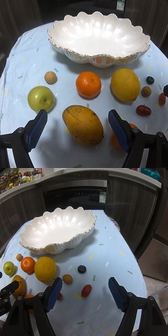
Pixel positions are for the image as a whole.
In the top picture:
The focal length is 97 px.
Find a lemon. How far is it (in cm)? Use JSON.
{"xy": [125, 84], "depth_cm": 14.0}
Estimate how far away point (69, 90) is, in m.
0.195
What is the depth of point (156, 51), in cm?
24.6
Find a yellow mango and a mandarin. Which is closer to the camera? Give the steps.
Yellow mango: pixel (83, 124), depth ~ 12.3 cm
Mandarin: pixel (88, 84), depth ~ 15.8 cm
Compare the depths: 12.3 < 15.8
Answer: yellow mango
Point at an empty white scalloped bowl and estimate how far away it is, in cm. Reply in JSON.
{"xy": [94, 44], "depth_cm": 26.8}
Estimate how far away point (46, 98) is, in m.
0.152
